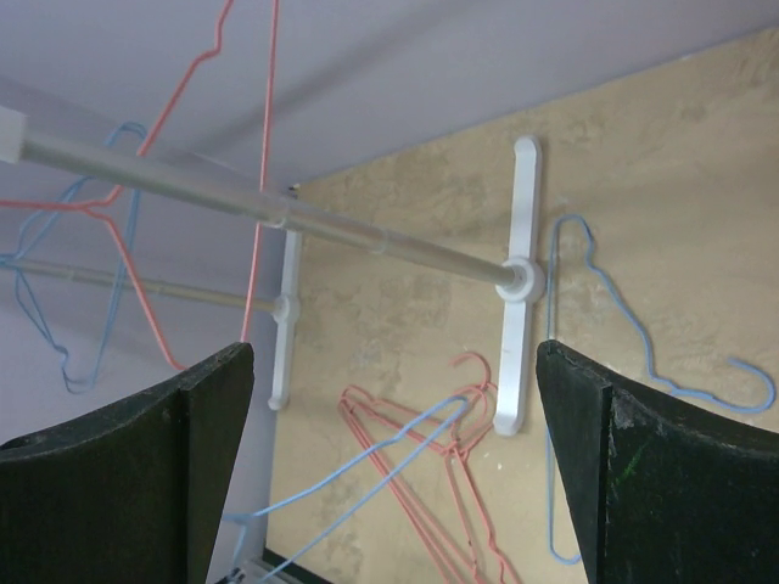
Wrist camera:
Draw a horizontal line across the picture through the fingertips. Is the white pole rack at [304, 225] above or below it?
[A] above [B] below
A
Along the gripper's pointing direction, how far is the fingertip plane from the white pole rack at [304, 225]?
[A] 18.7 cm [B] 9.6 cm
A
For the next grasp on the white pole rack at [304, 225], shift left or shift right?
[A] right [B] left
B
